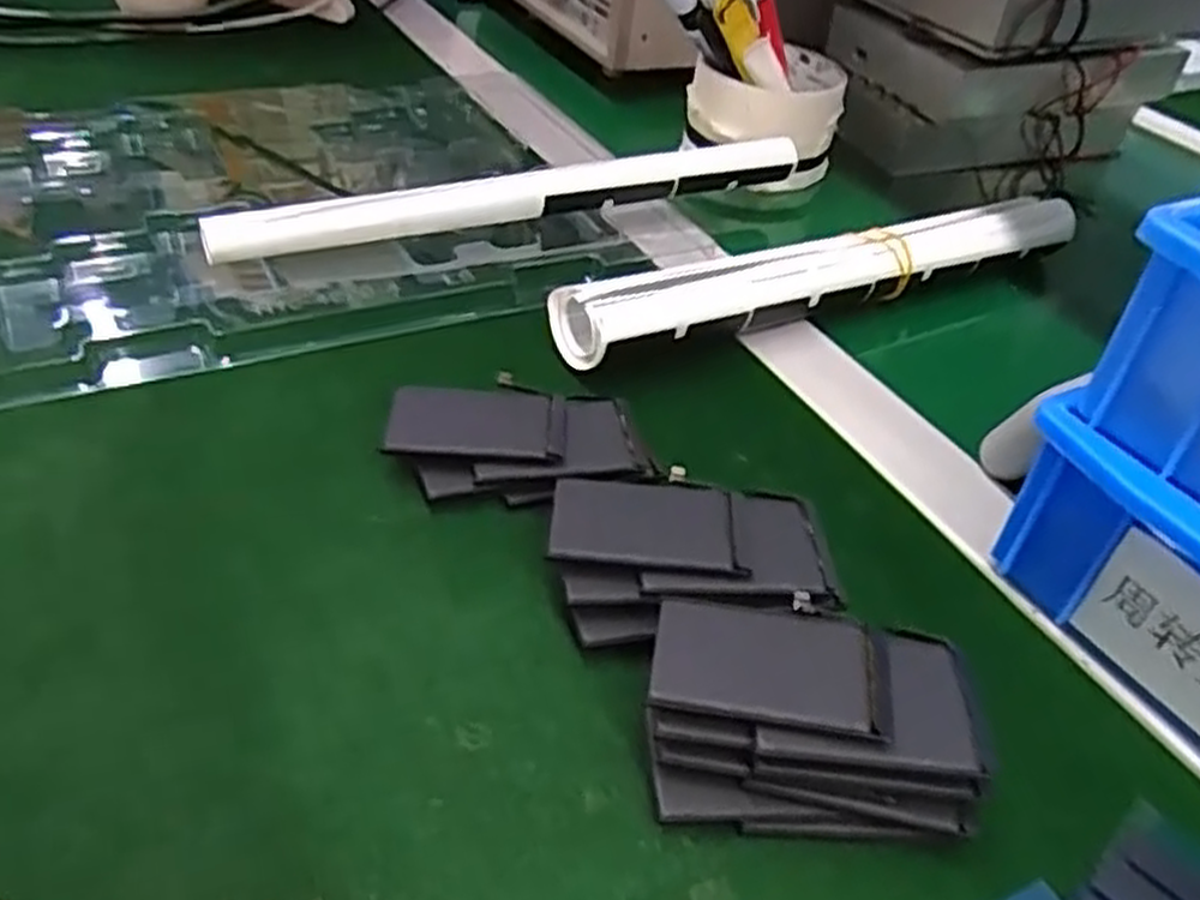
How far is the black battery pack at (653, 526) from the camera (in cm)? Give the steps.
Edges: (550, 522), (733, 534)
Real span: about 5.5 cm
Span in pixels = sqrt((733 - 550)^2 + (534 - 522)^2) = 183 px
Focal length: about 950 px
Depth = focal length * real span / span in pixels = 950 * 5.5 / 183 = 28.6 cm
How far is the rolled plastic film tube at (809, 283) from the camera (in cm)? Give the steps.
Edges: (552, 333), (1075, 233)
Real span: about 24.2 cm
Span in pixels = sqrt((1075 - 552)^2 + (333 - 233)^2) = 532 px
Depth = focal length * real span / span in pixels = 950 * 24.2 / 532 = 43.2 cm
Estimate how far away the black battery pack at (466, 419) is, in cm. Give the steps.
Edges: (387, 418), (549, 426)
Real span: about 5.5 cm
Span in pixels = sqrt((549 - 387)^2 + (426 - 418)^2) = 162 px
Depth = focal length * real span / span in pixels = 950 * 5.5 / 162 = 32.3 cm
